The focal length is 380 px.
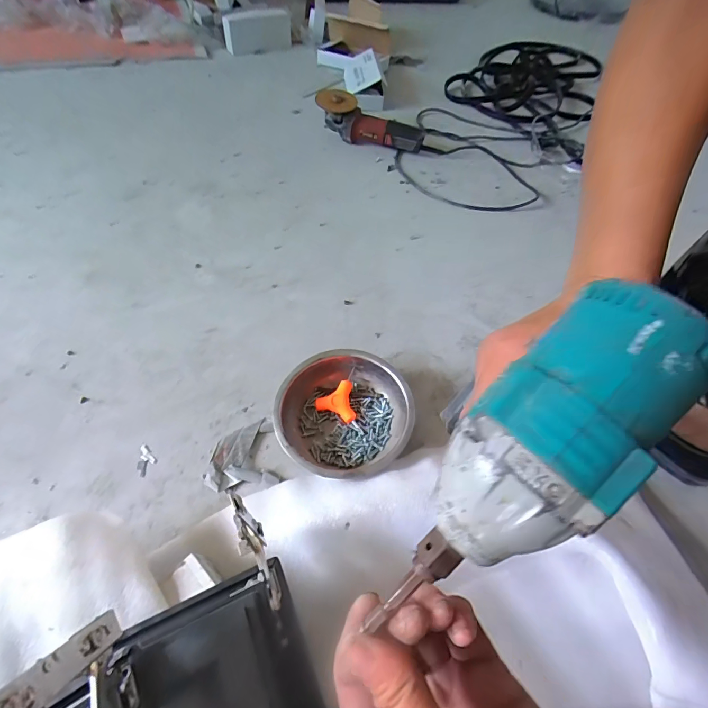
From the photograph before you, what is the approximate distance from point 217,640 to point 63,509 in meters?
0.310

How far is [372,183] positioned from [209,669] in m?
0.899

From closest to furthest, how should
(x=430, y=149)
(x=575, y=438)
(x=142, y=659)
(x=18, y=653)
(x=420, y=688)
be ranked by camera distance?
(x=575, y=438)
(x=420, y=688)
(x=142, y=659)
(x=18, y=653)
(x=430, y=149)

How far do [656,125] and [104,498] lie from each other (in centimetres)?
63.5

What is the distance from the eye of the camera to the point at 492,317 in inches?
27.53

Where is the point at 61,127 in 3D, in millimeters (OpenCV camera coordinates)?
(-702, -543, 915)

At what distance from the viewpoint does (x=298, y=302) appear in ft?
2.250

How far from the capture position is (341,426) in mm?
542

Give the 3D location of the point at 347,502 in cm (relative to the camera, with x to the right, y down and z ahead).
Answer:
(-0.7, 17.1, 43.9)

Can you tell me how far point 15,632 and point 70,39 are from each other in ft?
5.464

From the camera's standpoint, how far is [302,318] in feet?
2.203

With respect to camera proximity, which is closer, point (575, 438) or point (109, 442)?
point (575, 438)

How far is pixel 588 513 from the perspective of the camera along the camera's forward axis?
13.2 cm

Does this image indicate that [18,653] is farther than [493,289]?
No

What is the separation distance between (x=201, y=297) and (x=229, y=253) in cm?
11.6

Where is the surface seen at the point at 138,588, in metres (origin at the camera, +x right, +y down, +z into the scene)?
(-0.206, 0.225, 0.366)

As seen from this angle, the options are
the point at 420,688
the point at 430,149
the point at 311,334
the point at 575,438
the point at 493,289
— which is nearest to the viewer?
the point at 575,438

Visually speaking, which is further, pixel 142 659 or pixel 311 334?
pixel 311 334

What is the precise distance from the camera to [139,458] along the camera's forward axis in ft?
1.676

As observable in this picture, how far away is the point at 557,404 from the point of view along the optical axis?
0.441 feet

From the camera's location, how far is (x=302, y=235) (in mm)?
785

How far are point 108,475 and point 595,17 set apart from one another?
2.347 m

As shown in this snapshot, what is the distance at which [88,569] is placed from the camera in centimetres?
36.3
